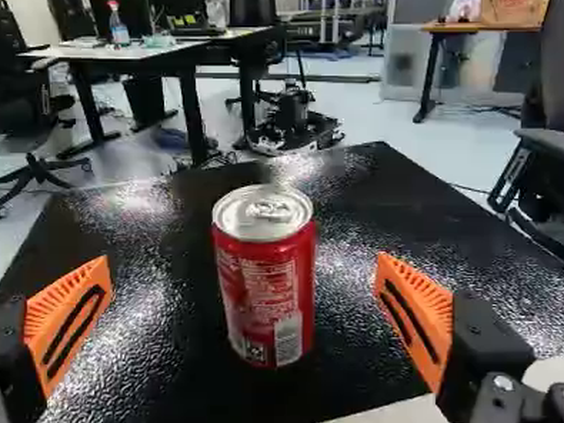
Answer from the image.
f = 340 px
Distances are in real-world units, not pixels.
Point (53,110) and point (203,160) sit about 90 cm from each other.
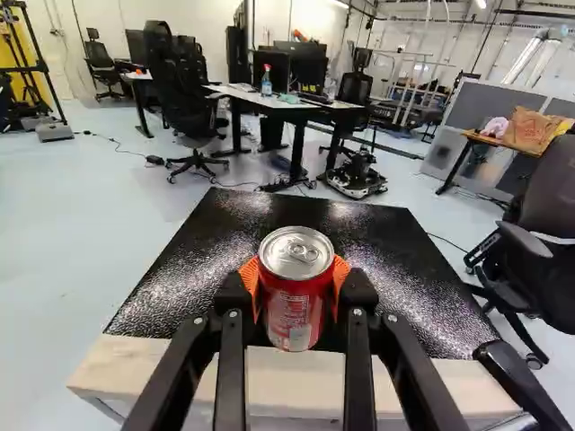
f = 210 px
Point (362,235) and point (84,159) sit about 315 cm from each other.
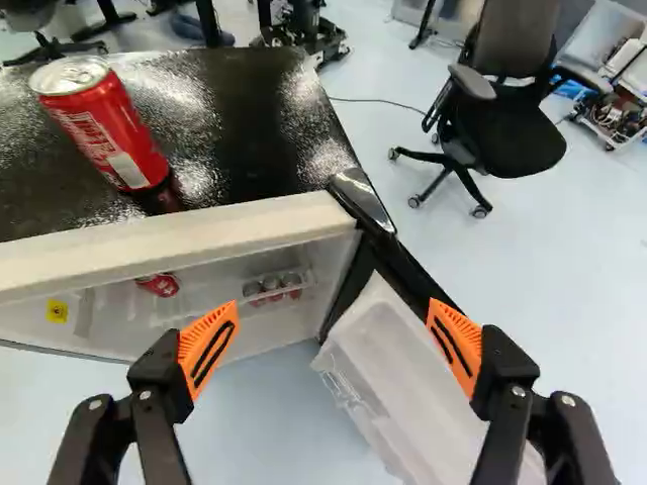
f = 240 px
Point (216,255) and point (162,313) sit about 44 cm from each other.
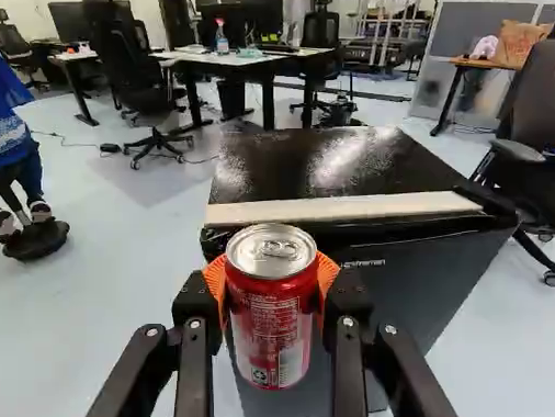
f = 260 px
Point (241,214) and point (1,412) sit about 119 cm from each other.
